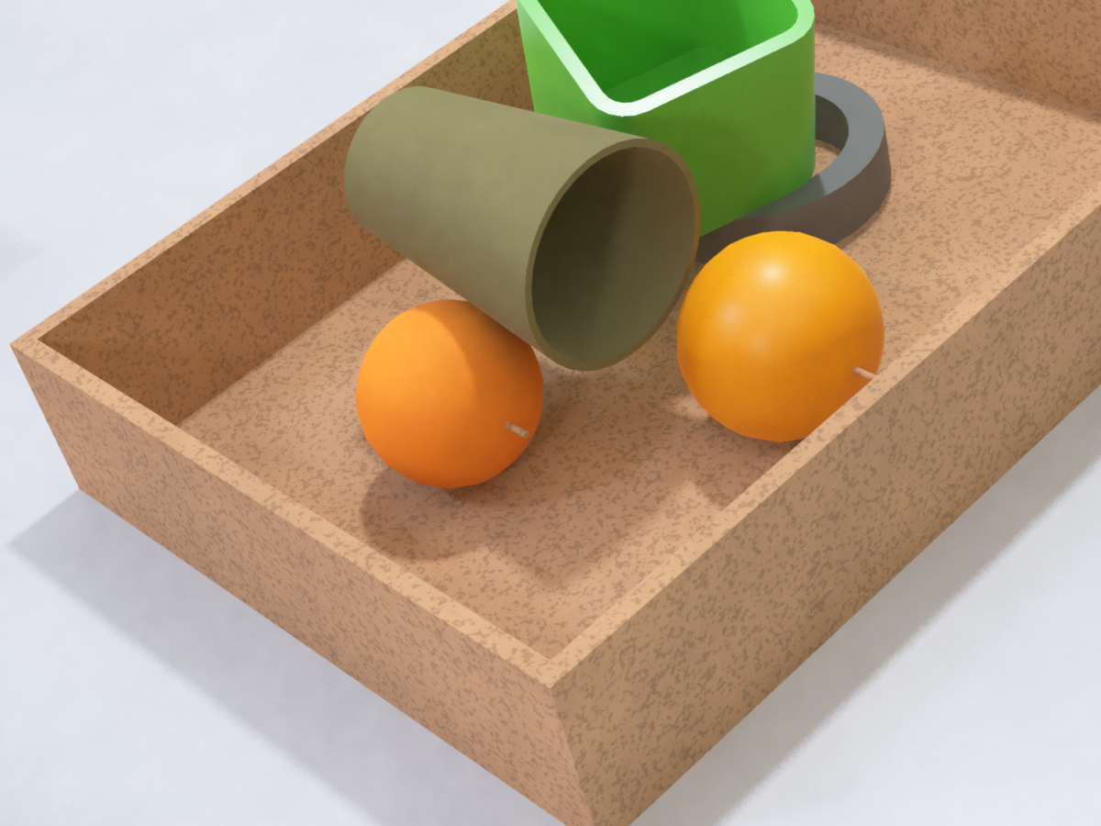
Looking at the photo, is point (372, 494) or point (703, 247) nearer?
point (372, 494)

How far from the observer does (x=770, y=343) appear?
0.764 metres

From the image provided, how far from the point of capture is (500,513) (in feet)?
2.686

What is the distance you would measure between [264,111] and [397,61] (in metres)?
0.069

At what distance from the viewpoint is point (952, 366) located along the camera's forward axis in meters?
0.733

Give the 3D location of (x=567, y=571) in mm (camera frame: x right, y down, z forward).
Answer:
(6, 55, 788)

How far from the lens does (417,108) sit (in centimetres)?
81.5

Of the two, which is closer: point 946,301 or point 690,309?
point 690,309

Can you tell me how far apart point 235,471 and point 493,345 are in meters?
0.105

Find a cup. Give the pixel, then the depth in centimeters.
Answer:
(498, 203), 76.1 centimeters

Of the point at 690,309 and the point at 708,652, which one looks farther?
the point at 690,309

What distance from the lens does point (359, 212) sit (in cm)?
83.2

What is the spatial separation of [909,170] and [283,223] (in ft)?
0.842

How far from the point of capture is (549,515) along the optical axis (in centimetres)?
81.2

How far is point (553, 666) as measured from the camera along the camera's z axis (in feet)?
2.145

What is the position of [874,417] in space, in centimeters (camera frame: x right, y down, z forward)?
(10.3, 0.1, 71.3)

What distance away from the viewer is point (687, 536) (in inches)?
31.01

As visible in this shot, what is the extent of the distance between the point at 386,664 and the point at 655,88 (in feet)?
0.968
